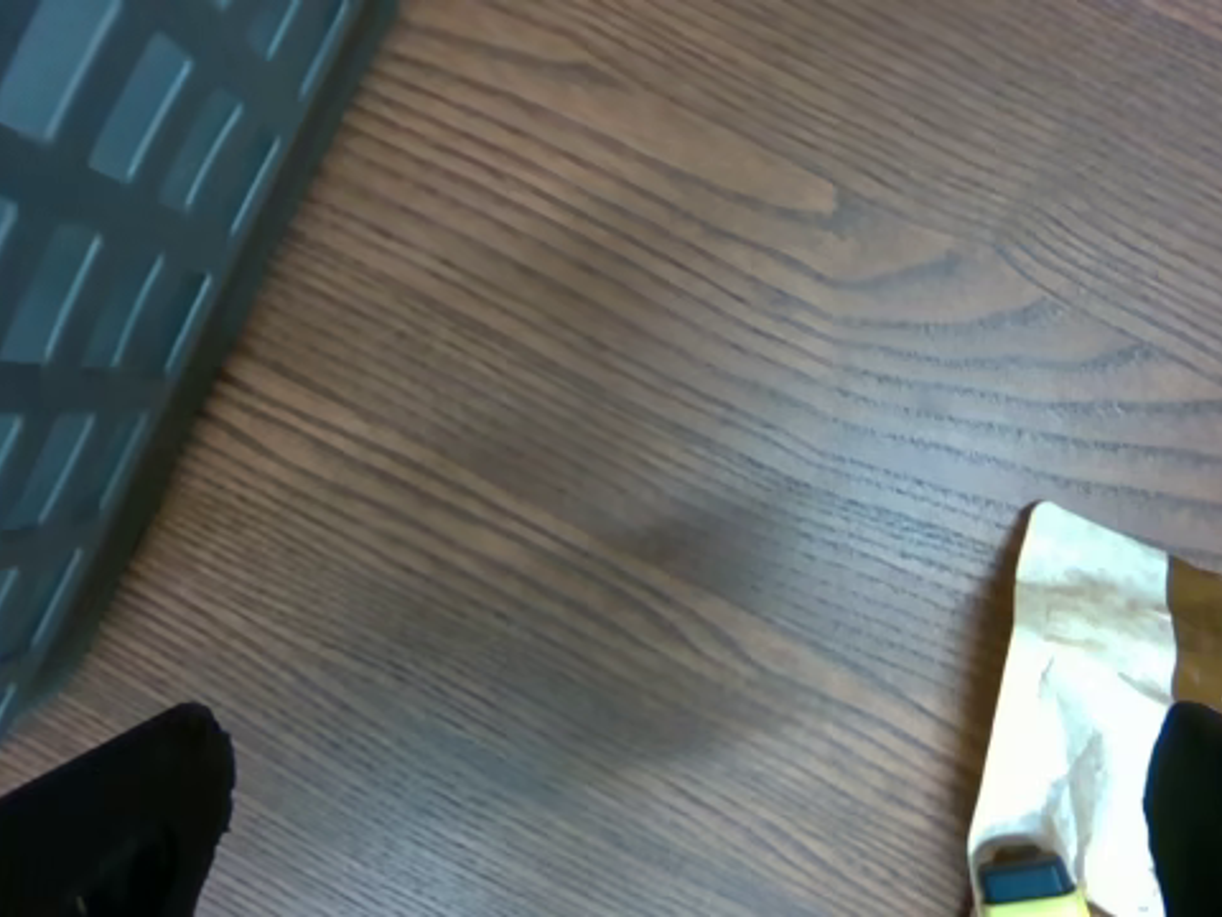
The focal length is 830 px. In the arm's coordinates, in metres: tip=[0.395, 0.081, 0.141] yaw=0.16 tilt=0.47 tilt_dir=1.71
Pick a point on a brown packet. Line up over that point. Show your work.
Brown packet: pixel (1146, 635)
Where the gripper would land: (663, 584)
Gap right in the picture ≈ 0.131 m
Gap up in the picture ≈ -0.011 m
Picture right, in the arm's axes = (cos(yaw), sin(yaw)) = (cos(0.16), sin(0.16)) = (0.987, 0.159)
Picture up, in the arm's axes = (-sin(yaw), cos(yaw)) = (-0.159, 0.987)
Move = gap right · picture right + gap up · picture up = 0.131 · (0.987, 0.159) + (-0.011) · (-0.159, 0.987) = (0.131, 0.010) m
Target = tip + move = (0.395, 0.081) + (0.131, 0.010) = (0.526, 0.091) m
Distance to move = √(0.131² + 0.010²) = 0.131 m
Lined up already (within 0.02 m)? 0.131 ≥ 0.02, so no
